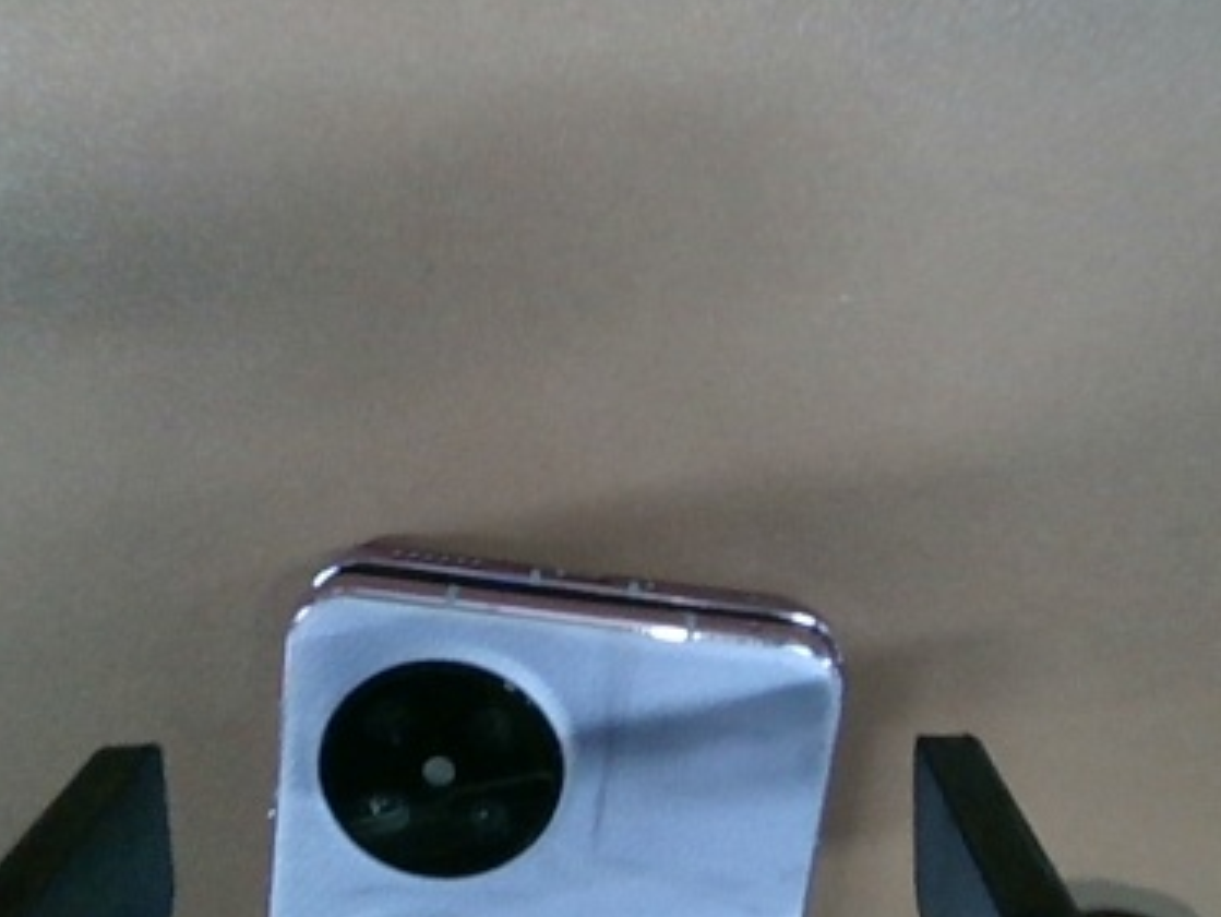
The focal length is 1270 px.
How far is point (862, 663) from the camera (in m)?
0.181
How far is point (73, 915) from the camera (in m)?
0.123
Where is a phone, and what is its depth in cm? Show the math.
Position in the image: (551, 804)
Edge pixels: (275, 806), (814, 841)
Size in the image = √((814 − 275)² + (841 − 806)²) = 540 px
Actual size ≈ 7.2 cm
Distance = focal length × actual size / size in the image = 1270 × 7.2 / 540 = 16.9 cm
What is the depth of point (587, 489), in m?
0.176
